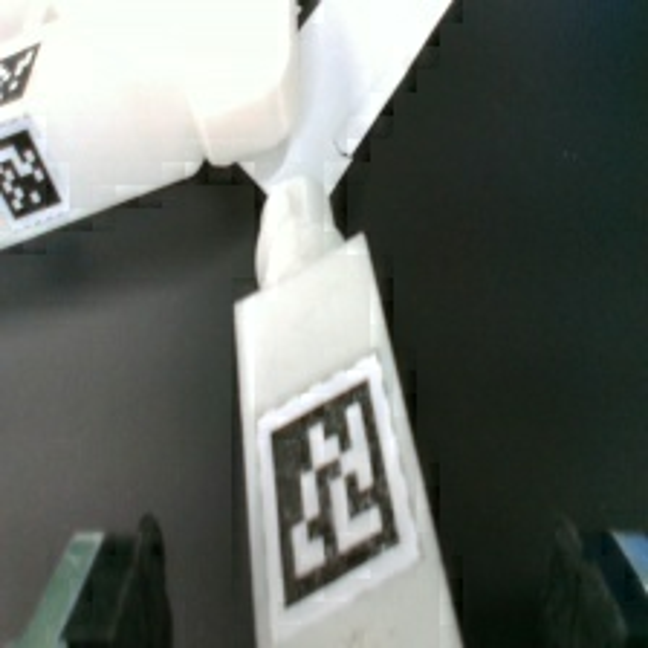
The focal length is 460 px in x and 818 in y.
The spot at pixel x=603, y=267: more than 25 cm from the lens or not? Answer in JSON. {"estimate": false}
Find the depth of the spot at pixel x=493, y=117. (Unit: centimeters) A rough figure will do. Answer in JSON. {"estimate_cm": 15}
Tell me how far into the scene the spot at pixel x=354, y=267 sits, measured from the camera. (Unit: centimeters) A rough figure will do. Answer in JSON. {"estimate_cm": 10}
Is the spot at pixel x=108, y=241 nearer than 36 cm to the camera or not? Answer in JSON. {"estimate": true}
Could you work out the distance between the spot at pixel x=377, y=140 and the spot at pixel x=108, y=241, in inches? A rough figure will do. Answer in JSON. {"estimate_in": 4}
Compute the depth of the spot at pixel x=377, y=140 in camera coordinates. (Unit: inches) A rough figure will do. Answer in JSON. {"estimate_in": 6}
